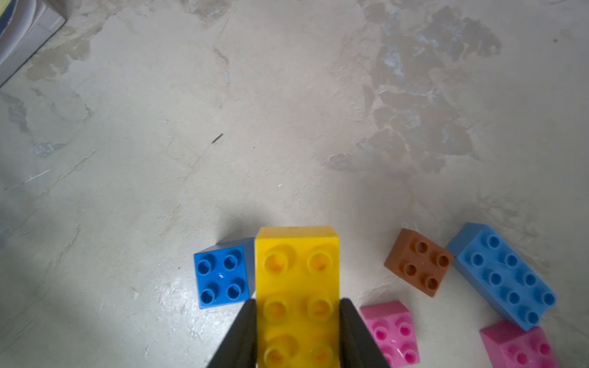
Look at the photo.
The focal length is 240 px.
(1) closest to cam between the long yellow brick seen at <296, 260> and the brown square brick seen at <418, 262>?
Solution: long yellow brick
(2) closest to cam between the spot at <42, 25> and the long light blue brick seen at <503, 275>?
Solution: long light blue brick seen at <503, 275>
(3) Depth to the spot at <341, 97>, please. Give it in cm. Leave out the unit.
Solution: 20
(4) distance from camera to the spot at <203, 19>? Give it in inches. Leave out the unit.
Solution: 8
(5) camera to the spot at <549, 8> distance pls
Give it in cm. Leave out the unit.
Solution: 20
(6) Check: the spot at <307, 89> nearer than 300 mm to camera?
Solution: yes
